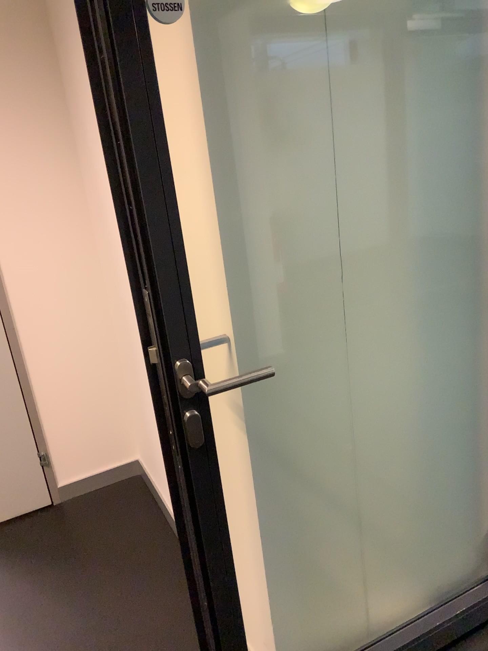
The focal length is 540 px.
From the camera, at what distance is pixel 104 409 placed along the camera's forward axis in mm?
2520

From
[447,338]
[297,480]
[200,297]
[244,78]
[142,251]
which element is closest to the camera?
[142,251]

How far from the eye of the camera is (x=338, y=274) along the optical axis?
120cm

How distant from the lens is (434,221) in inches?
50.5

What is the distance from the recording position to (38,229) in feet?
7.25

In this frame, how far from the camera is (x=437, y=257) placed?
131 cm

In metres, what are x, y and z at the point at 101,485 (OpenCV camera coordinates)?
(-0.67, 0.79, 2.56)

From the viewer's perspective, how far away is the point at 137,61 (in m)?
0.81

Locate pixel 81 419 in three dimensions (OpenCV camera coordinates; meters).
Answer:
(-0.74, 0.47, 2.49)

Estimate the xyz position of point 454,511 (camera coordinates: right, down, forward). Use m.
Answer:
(0.61, 0.56, 1.56)

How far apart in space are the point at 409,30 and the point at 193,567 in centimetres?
120

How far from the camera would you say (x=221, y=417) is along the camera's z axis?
117 cm

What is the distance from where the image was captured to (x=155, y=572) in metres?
1.97

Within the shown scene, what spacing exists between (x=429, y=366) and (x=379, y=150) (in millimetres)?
562

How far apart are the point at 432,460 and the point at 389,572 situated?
1.10 feet

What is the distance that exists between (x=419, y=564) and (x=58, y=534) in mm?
1485

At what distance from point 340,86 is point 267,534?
1.01m

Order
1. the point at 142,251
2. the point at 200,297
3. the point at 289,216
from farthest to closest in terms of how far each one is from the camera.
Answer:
the point at 200,297
the point at 289,216
the point at 142,251

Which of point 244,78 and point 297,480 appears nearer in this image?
point 244,78

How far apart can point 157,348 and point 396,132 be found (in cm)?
71

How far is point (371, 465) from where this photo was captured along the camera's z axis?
4.50 feet

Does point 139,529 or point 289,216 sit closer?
point 289,216

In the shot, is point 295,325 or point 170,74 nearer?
point 170,74
